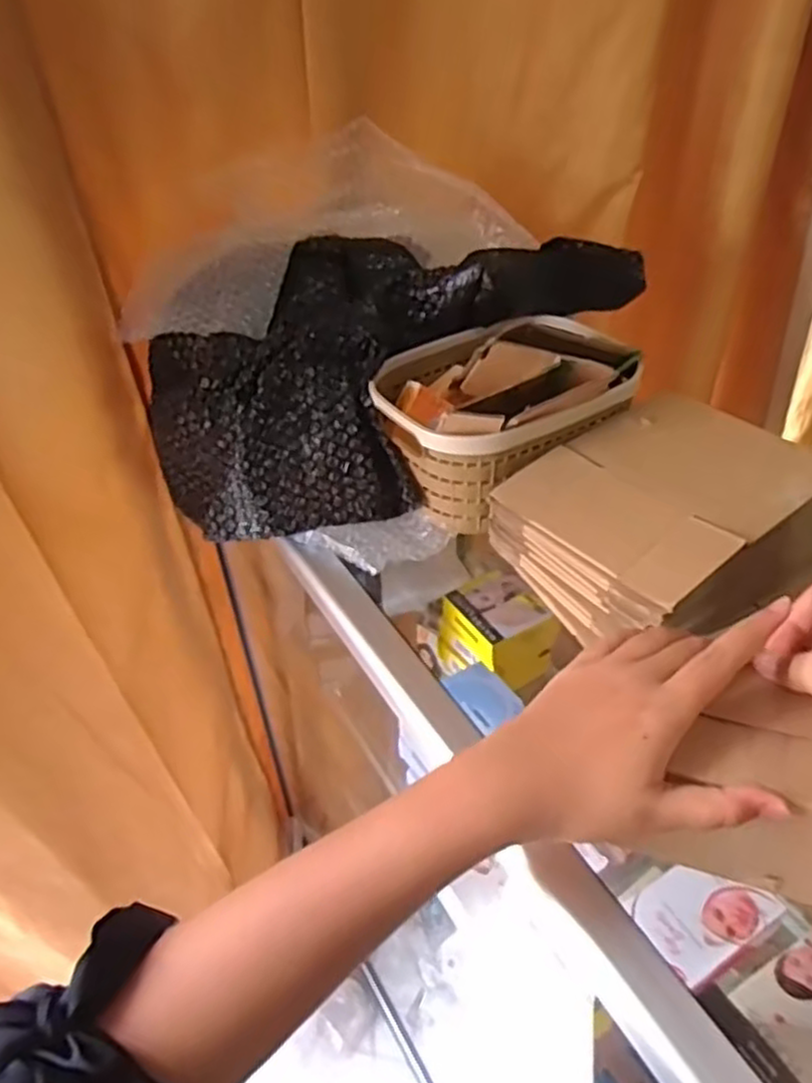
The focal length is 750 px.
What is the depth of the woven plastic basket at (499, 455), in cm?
62.2
